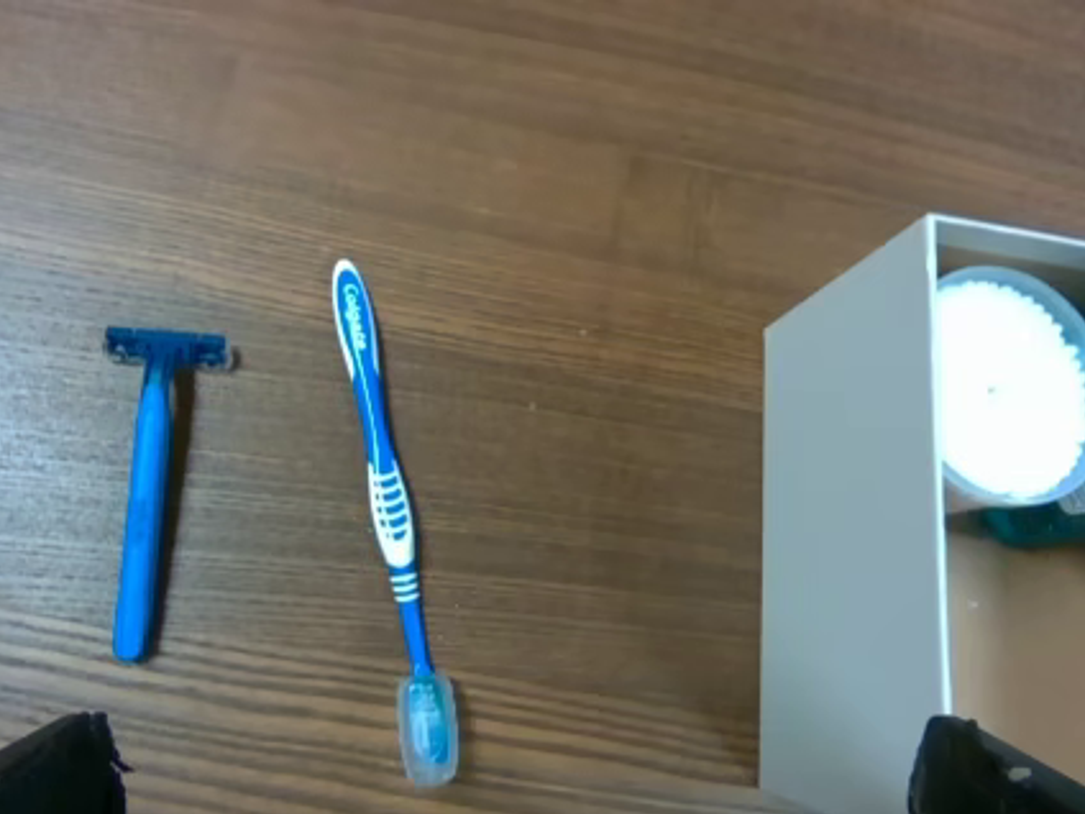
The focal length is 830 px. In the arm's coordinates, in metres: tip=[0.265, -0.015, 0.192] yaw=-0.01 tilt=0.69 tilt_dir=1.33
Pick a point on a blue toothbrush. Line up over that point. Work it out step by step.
Blue toothbrush: pixel (428, 733)
Where the gripper would land: (406, 680)
Error right in the image ≈ 0.007 m
Error up in the image ≈ -0.017 m
Image right, in the arm's axes = (cos(yaw), sin(yaw)) = (cos(-0.01), sin(-0.01)) = (1.000, -0.010)
Image up, in the arm's axes = (-sin(yaw), cos(yaw)) = (0.010, 1.000)
Move = error right * image right + error up * image up = 0.007 * (1.000, -0.010) + (-0.017) * (0.010, 1.000) = (0.007, -0.017) m
Target = tip + move = (0.265, -0.015) + (0.007, -0.017) = (0.272, -0.032) m
Length of the move = sqrt(0.007^2 + (-0.017)^2) = 0.018 m
Lined up already (within 0.02 m)? 0.018 < 0.02, so yes
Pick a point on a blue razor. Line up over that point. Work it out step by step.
Blue razor: pixel (167, 349)
Where the gripper would land: (406, 680)
Error right in the image ≈ -0.086 m
Error up in the image ≈ 0.110 m
Image right, in the arm's axes = (cos(yaw), sin(yaw)) = (cos(-0.01), sin(-0.01)) = (1.000, -0.010)
Image up, in the arm's axes = (-sin(yaw), cos(yaw)) = (0.010, 1.000)
Move = error right * image right + error up * image up = -0.086 * (1.000, -0.010) + 0.110 * (0.010, 1.000) = (-0.085, 0.111) m
Target = tip + move = (0.265, -0.015) + (-0.085, 0.111) = (0.180, 0.096) m
Length of the move = sqrt((-0.085)^2 + 0.111^2) = 0.140 m
Lined up already (within 0.02 m)? 0.140 >= 0.02, so no
